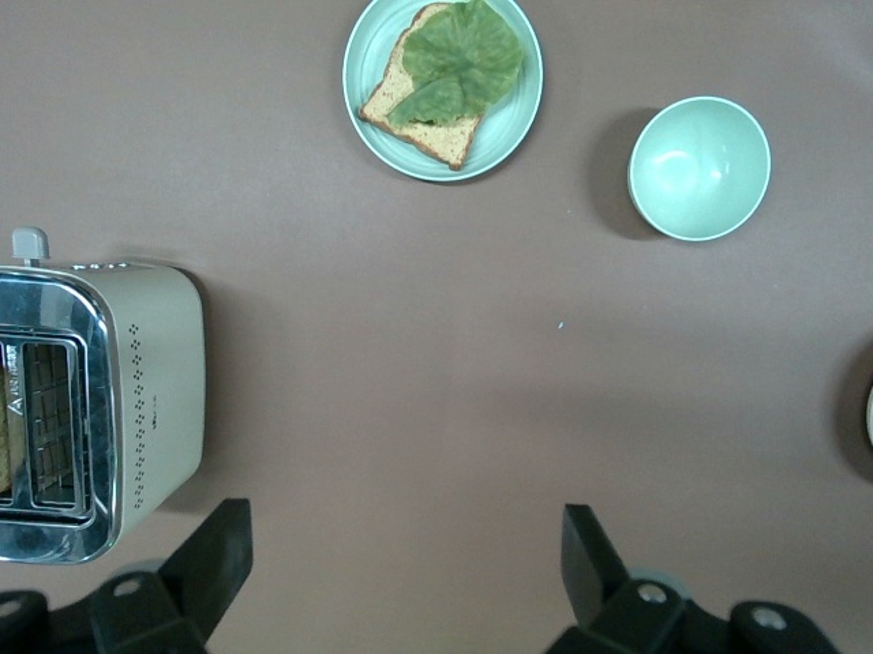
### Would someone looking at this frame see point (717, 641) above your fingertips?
no

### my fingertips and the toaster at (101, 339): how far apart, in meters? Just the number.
0.36

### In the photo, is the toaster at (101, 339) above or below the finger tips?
above

